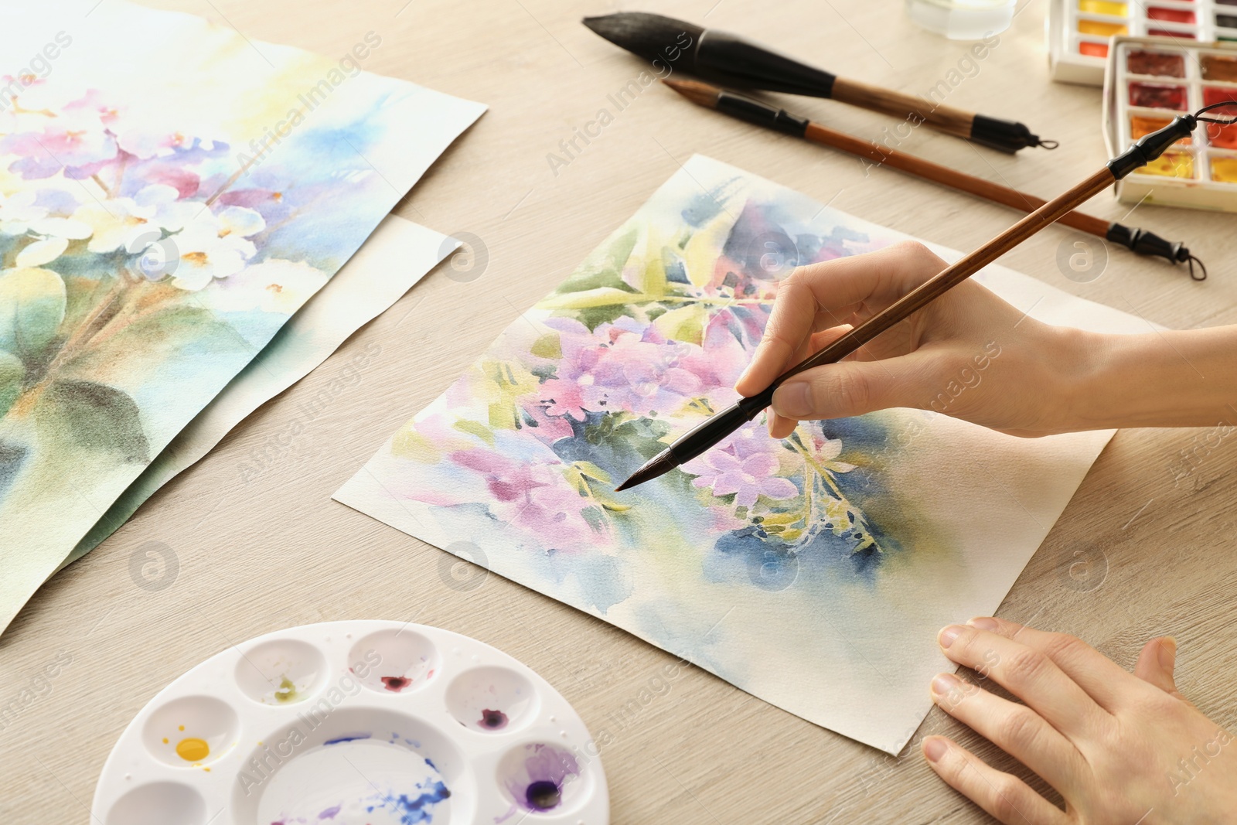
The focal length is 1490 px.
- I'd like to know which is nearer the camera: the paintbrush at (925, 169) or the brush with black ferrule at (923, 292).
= brush with black ferrule
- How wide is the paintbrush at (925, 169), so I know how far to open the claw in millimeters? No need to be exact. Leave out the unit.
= 7
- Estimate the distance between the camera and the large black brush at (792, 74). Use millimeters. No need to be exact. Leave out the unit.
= 676
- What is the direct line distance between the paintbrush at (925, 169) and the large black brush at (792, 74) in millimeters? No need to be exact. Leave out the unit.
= 81
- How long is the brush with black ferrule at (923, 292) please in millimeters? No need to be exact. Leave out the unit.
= 238
